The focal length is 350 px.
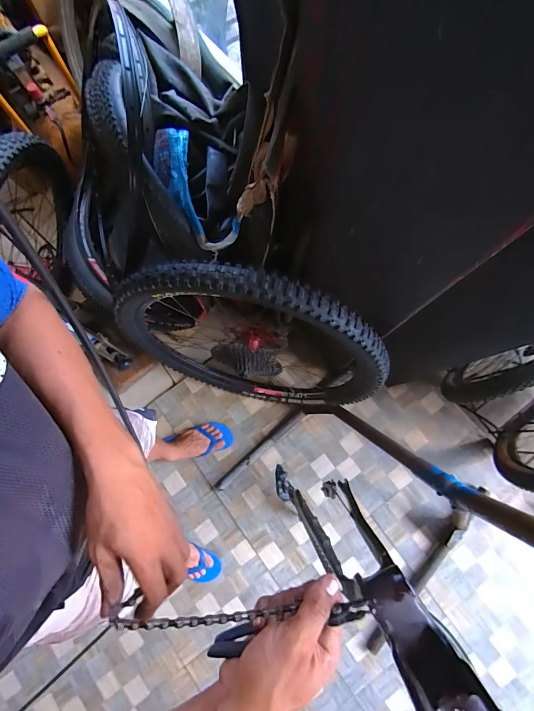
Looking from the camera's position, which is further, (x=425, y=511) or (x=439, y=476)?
(x=425, y=511)

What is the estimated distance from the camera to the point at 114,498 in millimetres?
324

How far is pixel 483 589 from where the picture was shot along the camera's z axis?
1.203 metres

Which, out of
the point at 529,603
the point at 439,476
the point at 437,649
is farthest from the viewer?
the point at 529,603

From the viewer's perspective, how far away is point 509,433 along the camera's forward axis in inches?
49.14

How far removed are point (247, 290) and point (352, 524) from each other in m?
0.991

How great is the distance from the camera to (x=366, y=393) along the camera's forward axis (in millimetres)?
970

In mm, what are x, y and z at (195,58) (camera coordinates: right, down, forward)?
(-166, -688, 830)

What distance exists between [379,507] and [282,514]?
13.64 inches

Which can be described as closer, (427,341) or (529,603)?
(427,341)

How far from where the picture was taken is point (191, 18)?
83.9cm

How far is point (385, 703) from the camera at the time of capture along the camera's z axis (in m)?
1.135

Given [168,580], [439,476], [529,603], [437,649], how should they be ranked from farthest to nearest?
[529,603] → [439,476] → [437,649] → [168,580]

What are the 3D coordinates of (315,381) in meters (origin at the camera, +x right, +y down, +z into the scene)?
(0.182, 0.098, 1.329)

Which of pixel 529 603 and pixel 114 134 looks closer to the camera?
pixel 114 134

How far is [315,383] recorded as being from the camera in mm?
1328

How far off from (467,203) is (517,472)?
865 millimetres

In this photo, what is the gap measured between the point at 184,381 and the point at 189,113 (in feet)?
2.784

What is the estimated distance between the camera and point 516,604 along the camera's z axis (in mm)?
1201

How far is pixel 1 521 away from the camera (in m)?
0.247

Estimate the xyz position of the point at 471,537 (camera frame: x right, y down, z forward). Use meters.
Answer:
(0.716, 0.636, 1.230)

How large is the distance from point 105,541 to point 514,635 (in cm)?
151.6

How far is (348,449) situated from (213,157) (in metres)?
1.015
